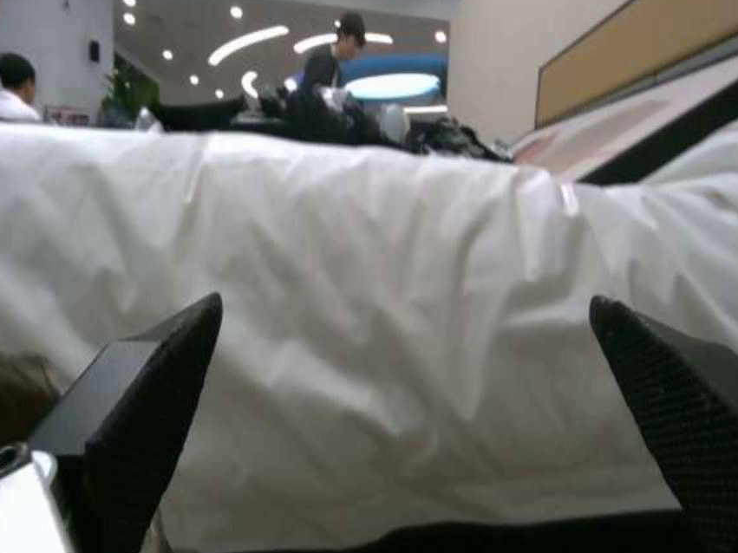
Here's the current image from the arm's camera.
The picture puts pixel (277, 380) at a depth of 0.342 m.
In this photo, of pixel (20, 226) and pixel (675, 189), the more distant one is pixel (675, 189).
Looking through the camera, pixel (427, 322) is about 0.354 m away.
